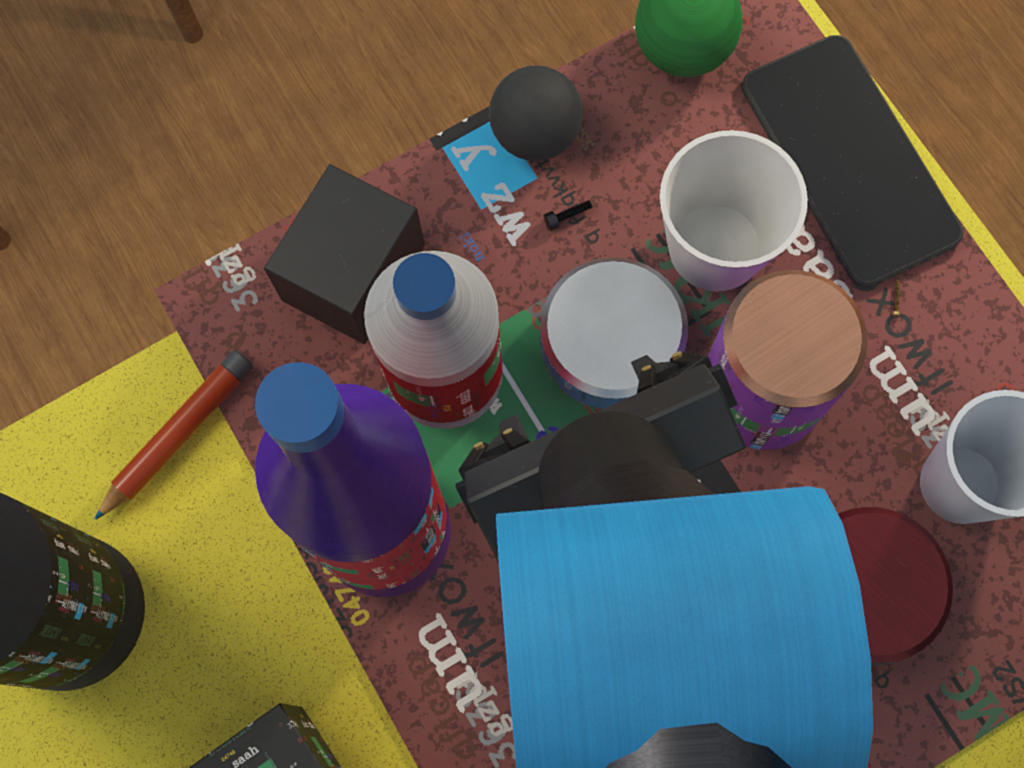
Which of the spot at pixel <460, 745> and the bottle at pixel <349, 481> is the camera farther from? The spot at pixel <460, 745>
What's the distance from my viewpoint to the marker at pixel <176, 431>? ~780 mm
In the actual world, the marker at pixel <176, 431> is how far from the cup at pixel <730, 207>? ~356 mm
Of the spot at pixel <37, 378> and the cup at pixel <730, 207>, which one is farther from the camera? The spot at pixel <37, 378>
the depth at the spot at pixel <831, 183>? ~822 mm
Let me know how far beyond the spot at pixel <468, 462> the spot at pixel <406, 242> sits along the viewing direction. ~174 mm
